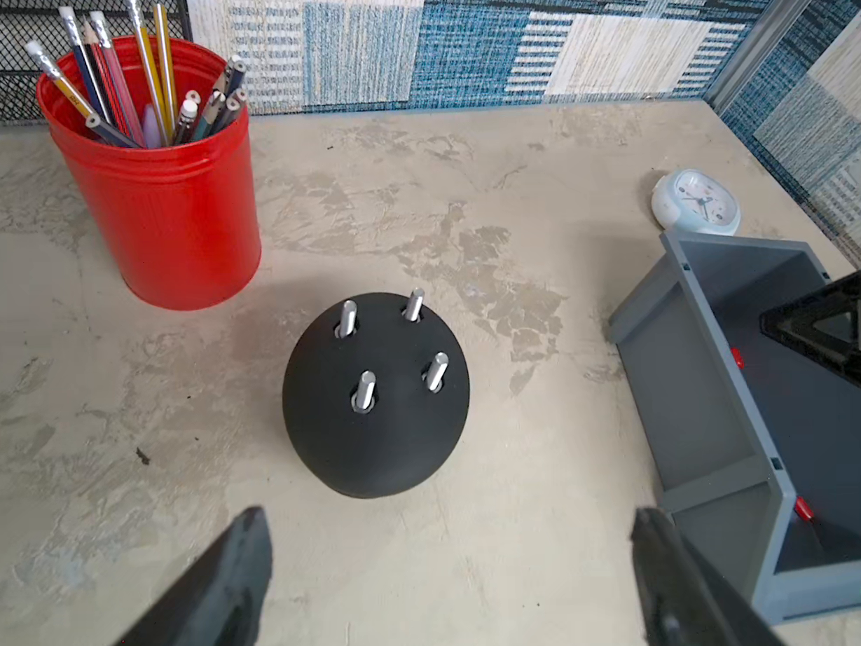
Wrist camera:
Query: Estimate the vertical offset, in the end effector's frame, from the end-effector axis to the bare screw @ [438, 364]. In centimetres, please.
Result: down by 6.8
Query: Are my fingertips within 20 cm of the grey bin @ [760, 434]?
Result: no
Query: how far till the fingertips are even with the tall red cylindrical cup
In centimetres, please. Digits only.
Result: 20.6
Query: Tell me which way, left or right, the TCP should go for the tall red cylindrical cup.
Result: left
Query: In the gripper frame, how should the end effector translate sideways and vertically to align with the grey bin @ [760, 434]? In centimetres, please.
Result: right by 18.3, down by 12.4
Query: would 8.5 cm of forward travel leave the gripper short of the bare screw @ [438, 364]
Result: yes
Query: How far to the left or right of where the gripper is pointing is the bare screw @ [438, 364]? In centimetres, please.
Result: left by 1.0
